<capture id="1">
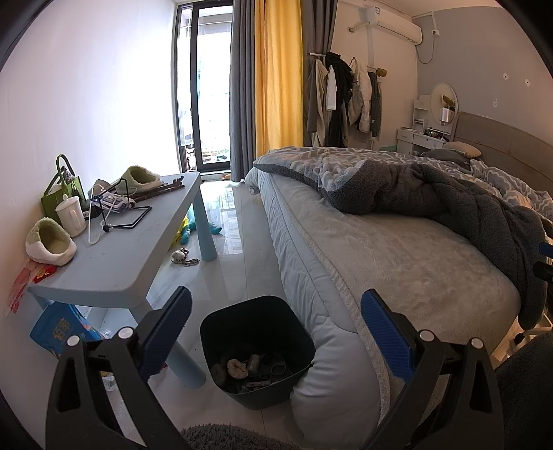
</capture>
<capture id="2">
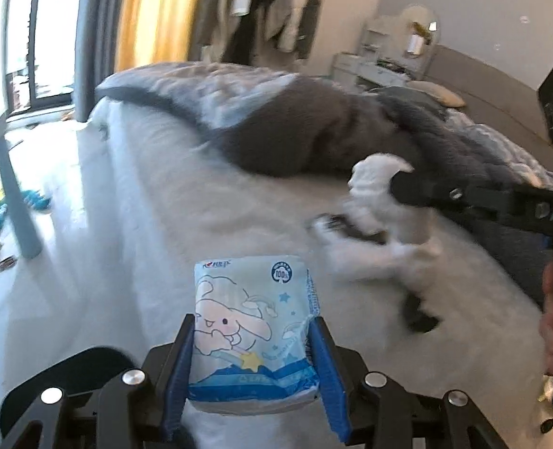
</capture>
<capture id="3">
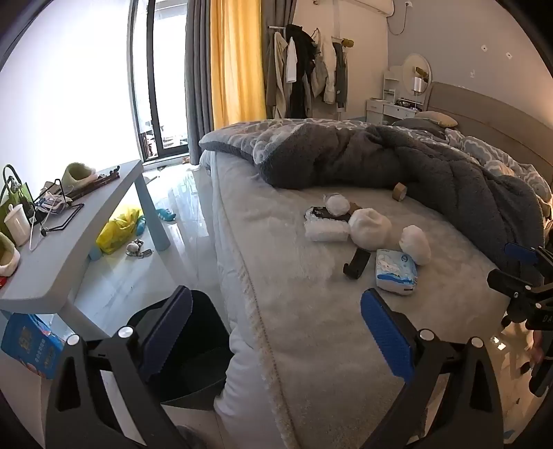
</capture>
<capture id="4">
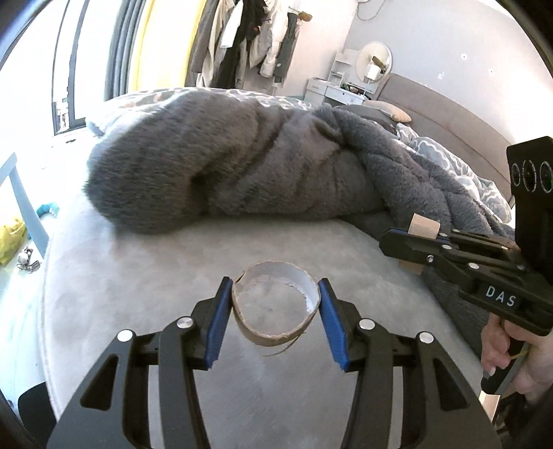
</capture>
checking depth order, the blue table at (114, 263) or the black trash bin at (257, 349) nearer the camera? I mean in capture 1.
the blue table
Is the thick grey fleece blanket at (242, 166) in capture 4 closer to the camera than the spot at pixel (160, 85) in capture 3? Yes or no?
yes
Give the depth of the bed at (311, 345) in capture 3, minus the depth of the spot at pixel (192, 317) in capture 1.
-57.2 cm
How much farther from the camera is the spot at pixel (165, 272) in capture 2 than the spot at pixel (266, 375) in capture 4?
13.1 cm
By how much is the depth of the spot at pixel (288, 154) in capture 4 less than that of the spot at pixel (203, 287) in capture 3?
55.5 cm
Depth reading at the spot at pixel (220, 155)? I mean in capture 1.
roughly 231.0 cm
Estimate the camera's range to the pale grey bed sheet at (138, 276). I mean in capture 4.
roughly 15.8 cm
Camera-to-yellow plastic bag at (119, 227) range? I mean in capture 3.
roughly 93.7 cm
